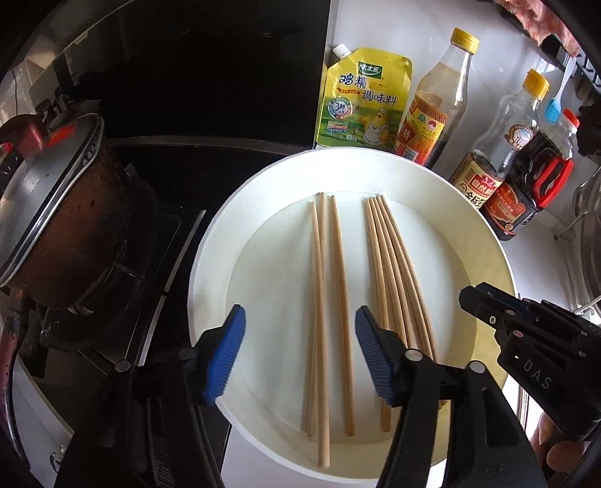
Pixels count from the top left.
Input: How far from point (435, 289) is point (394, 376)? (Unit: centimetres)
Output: ~17.8 centimeters
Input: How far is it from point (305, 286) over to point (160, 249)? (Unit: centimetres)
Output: ~17.2 centimeters
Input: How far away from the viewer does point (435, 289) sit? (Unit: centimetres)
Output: ~20.8 centimeters
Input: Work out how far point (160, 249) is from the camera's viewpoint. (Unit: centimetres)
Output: ~23.1 centimeters
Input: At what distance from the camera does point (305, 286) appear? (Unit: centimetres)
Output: ~20.1 centimeters
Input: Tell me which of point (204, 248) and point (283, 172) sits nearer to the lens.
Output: point (204, 248)
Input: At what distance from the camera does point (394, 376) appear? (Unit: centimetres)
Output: ~6.7 centimeters
